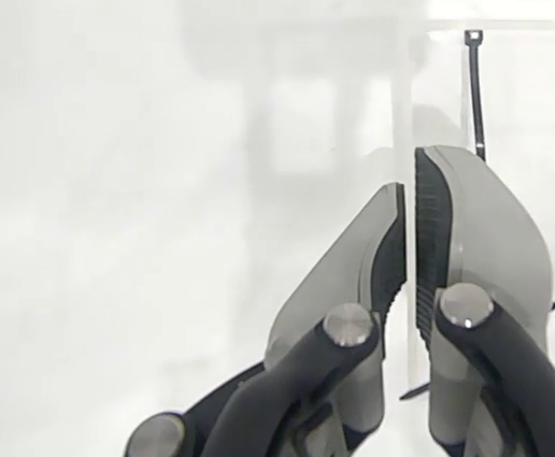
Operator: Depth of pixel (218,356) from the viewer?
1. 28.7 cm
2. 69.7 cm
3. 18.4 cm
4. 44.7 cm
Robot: 3
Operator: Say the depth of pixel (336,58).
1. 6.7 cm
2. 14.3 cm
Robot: 2
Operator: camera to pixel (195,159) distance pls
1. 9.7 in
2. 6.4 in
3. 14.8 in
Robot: 2
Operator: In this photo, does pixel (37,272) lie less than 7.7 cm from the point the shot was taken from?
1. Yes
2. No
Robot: 2
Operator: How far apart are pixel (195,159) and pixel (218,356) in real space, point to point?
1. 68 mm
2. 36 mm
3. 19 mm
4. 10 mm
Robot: 1
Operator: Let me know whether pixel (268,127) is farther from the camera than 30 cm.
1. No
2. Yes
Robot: 1
